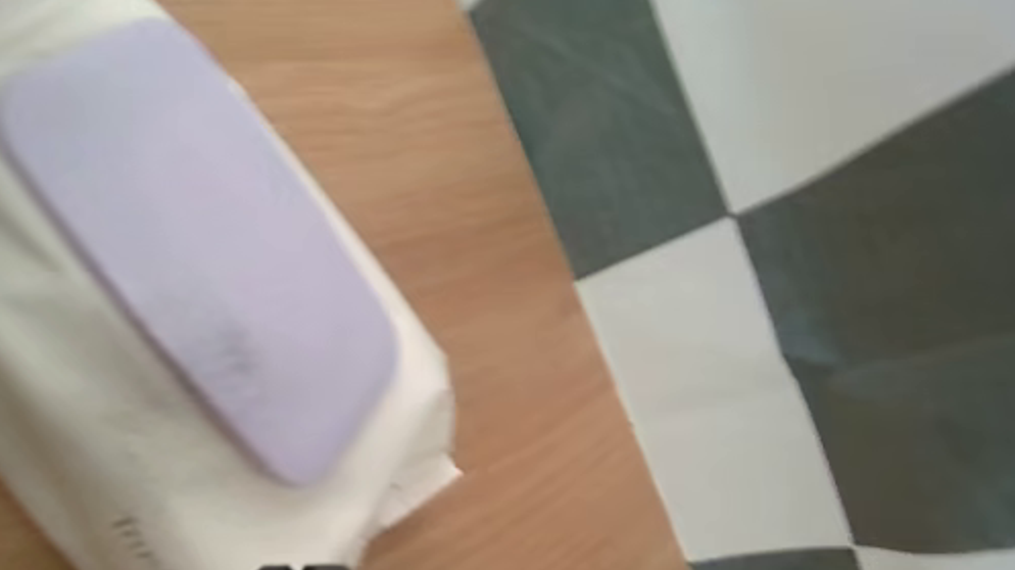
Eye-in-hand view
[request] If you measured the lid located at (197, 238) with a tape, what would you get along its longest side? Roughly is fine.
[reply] I'd put the lid located at (197, 238) at 12 centimeters.
